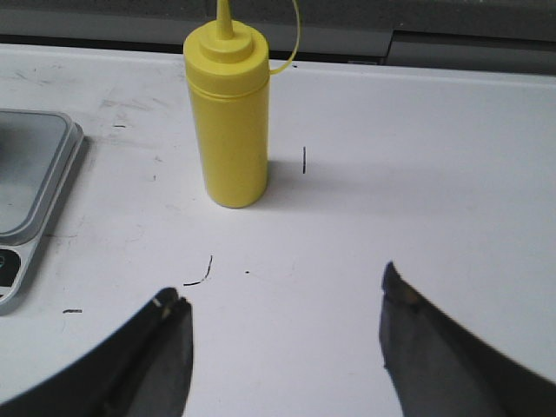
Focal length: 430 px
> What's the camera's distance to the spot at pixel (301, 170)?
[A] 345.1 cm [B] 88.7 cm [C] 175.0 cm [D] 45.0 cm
D
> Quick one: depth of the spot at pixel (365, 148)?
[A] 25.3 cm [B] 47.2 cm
B
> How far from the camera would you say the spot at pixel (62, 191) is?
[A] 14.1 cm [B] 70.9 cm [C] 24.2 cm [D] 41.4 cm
D
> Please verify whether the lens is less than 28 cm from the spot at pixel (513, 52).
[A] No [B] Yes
A
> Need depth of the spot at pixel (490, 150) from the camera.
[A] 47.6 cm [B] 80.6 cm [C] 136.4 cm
A
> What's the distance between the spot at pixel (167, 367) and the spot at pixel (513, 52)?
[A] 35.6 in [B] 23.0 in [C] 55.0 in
B
